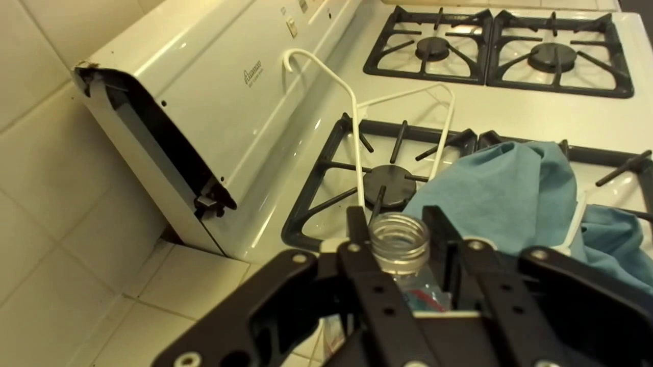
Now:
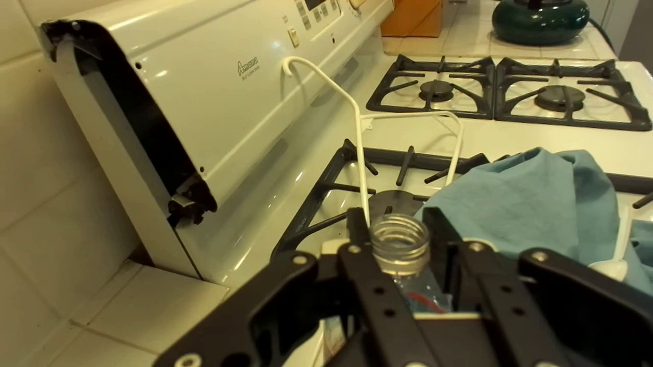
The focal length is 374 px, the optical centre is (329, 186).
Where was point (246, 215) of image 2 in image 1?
[258, 196]
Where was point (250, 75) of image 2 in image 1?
[255, 80]
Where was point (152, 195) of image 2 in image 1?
[180, 197]
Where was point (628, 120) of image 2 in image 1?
[613, 85]
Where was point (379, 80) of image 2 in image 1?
[376, 37]
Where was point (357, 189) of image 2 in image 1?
[353, 168]
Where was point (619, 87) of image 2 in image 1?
[610, 47]
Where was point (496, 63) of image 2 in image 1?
[493, 16]
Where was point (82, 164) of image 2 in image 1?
[116, 170]
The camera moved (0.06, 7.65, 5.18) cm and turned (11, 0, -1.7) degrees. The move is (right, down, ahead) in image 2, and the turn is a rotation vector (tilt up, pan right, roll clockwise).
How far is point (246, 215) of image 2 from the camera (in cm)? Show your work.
Match in image 1: (258, 196)
Lens distortion: small
With the camera's turn undone = (258, 196) rotated by (-11, 0, 1.7) degrees = (255, 267)
Parallax in y = 267 - 215 = 52 px
Pixels from centre = 267 - 186 = 81 px
Depth = (focal length × move down - pixels from centre × move ahead) / parallax = (374 × 7.65 - 81 × 5.18) / 52 = (2861.1 - 419.58) / 52 = 2441.52 / 52 = 47.0 cm
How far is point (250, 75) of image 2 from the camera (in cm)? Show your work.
Match in image 1: (255, 80)
Lens distortion: small
With the camera's turn undone = (255, 80) rotated by (-11, 0, 1.7) degrees = (260, 152)
Parallax in y = 152 - 75 = 77 px
Pixels from centre = 152 - 186 = -34 px
Depth = (focal length × move down - pixels from centre × move ahead) / parallax = (374 × 7.65 - (-34) × 5.18) / 77 = (2861.1 - (-176.12)) / 77 = 3037.22 / 77 = 39.4 cm
